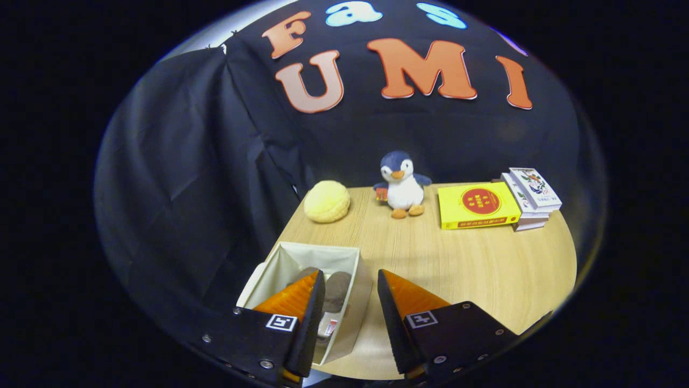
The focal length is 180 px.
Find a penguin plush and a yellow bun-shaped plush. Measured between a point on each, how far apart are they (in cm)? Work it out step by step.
Penguin plush: pixel (405, 184), depth ≈ 52.3 cm
Yellow bun-shaped plush: pixel (326, 201), depth ≈ 57.7 cm
Gap in the image plane ≈ 25.6 cm
Depth gap = 57.7 - 52.3 = 5.4 cm
Distance = √(gap in the image plane² + depth gap²) = √(25.6² + 5.4²) = 26.2 cm
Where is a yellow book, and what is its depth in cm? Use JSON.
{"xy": [479, 205], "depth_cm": 44.4}
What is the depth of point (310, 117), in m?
0.703
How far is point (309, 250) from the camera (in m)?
0.345
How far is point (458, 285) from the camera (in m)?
0.328
